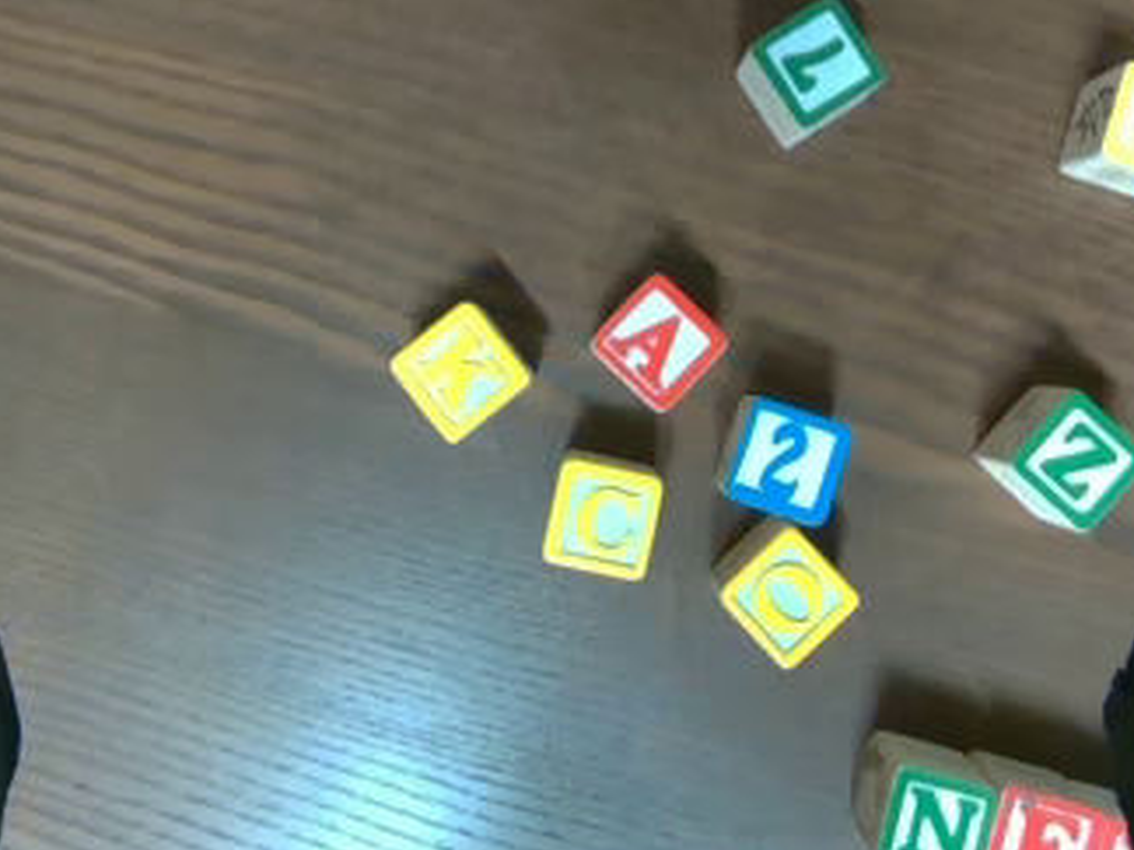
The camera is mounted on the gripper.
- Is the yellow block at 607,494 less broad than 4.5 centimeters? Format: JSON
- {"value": true}
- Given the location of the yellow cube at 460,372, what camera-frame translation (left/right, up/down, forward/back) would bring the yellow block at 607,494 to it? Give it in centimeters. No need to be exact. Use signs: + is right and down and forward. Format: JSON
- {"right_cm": -4, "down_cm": -3, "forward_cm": 0}
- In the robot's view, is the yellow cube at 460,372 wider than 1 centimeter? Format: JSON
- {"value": true}
